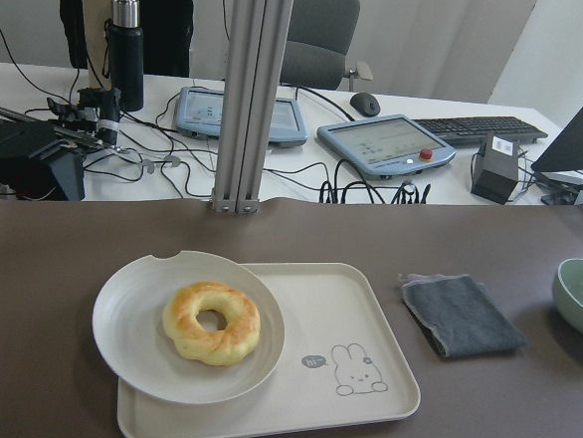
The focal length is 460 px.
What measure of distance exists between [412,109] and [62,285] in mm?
1172

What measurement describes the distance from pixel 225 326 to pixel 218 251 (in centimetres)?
14.0

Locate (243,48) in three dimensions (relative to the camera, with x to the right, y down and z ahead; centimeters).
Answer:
(-5.6, -19.7, 53.8)

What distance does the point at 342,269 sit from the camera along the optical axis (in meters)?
0.654

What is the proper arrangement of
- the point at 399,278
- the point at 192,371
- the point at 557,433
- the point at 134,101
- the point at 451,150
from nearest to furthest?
the point at 192,371
the point at 557,433
the point at 399,278
the point at 134,101
the point at 451,150

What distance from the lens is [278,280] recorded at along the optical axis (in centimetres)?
61.3

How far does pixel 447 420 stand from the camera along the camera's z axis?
0.500 meters

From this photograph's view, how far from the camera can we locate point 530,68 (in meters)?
2.037

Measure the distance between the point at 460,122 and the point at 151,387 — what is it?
121.1cm

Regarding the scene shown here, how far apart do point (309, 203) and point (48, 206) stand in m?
0.389

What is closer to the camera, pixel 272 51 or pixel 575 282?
pixel 272 51

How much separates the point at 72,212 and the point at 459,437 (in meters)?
0.556

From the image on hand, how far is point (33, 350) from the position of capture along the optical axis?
0.458m

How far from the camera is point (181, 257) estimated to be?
1.855 feet

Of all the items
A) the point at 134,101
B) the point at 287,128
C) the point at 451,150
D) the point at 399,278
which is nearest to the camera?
the point at 399,278

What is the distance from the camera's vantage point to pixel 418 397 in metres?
0.506

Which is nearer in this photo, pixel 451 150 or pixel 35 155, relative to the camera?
pixel 35 155

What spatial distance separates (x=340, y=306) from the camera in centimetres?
60.0

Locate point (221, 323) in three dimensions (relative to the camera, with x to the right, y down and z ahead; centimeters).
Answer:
(-8.0, 11.8, 52.3)

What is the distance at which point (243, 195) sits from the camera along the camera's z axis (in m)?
0.671

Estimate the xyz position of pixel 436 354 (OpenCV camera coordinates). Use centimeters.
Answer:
(17.8, 16.7, 56.8)

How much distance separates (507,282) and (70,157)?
699mm

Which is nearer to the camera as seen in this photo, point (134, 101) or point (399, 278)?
point (399, 278)
